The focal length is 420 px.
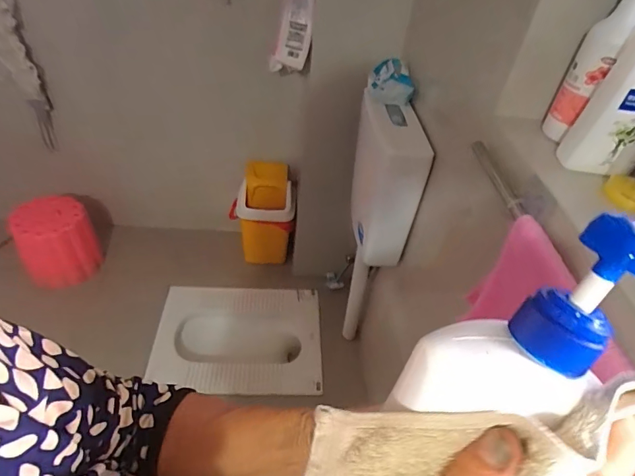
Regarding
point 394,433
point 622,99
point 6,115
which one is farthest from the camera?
point 6,115

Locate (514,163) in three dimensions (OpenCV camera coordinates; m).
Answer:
(0.291, -0.110, 0.613)

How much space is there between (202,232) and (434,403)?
170.8cm

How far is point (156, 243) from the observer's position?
67.19 inches

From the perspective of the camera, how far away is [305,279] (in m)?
1.656

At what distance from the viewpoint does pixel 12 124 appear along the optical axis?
1.484 m

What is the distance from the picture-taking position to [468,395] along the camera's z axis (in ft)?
0.570

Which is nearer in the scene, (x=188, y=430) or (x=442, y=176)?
(x=188, y=430)

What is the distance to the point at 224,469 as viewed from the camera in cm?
30.6

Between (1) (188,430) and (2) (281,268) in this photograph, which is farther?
(2) (281,268)

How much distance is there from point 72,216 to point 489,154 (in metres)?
1.452

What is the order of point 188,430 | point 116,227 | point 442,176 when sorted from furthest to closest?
point 116,227, point 442,176, point 188,430

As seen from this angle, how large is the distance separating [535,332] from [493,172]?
53.5 centimetres

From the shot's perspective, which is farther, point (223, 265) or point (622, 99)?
point (223, 265)

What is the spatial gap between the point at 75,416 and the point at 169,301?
1.372m

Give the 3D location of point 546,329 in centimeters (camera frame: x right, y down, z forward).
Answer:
(9.5, 3.8, 17.2)

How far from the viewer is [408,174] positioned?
926 mm

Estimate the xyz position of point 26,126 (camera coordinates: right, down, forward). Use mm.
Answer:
(-1045, -399, 1509)

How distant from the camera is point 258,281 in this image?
1660mm

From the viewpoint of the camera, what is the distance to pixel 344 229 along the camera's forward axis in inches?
66.73

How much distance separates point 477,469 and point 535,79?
23.41 inches

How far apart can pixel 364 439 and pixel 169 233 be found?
5.585 ft

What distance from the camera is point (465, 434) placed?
17.3 cm
